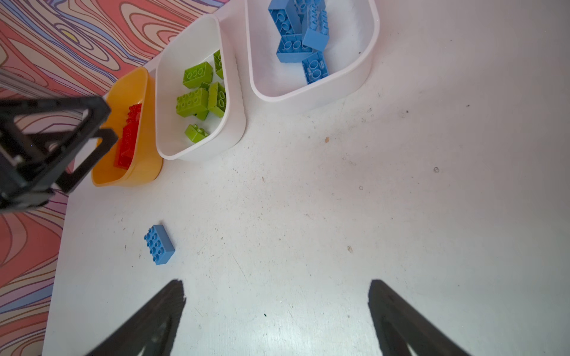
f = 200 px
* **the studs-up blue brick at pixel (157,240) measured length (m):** 0.07
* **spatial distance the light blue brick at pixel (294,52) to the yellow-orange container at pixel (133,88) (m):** 0.42
